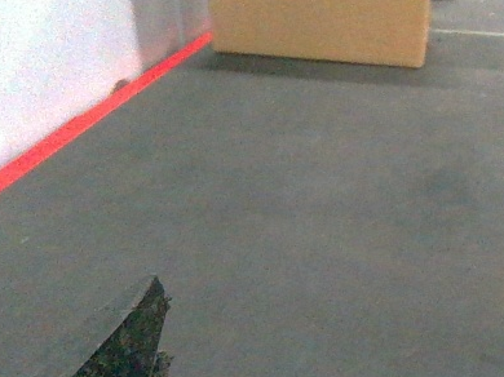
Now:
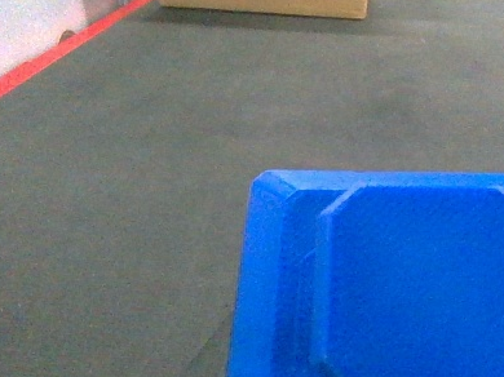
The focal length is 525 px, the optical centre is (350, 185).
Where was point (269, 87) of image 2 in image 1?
[315, 152]
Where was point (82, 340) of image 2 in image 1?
out of view
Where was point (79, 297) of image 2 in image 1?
out of view
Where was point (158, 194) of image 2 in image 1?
[184, 291]
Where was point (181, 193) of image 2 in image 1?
[209, 290]
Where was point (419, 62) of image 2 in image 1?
[478, 123]
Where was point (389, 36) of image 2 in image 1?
[447, 89]
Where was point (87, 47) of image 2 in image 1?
[136, 100]
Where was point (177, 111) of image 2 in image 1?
[217, 181]
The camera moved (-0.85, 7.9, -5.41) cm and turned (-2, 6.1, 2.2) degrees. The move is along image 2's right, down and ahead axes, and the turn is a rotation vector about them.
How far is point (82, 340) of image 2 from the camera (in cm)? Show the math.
Match in image 1: out of view, so can't triangulate
Depth by eye ≈ 35.6 cm
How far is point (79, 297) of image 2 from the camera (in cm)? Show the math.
Match in image 1: out of view, so can't triangulate
Depth by eye ≈ 39.1 cm
